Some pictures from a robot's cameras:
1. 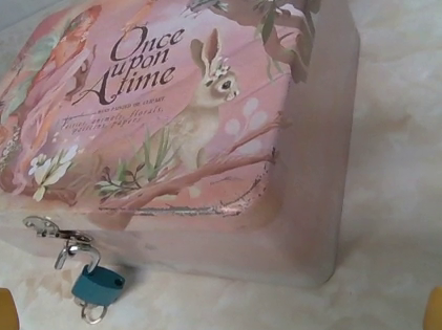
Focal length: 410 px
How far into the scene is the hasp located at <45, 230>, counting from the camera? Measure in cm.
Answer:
20.0cm
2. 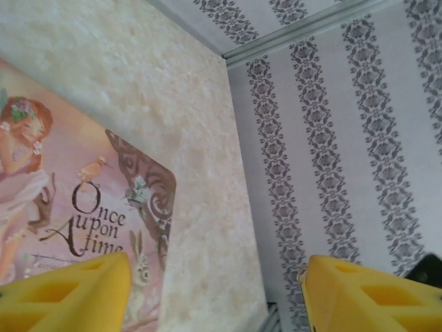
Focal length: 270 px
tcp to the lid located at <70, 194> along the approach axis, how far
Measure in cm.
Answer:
11.3cm
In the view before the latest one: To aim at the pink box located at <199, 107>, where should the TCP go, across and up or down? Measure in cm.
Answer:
0.8cm to the left and 1.5cm up
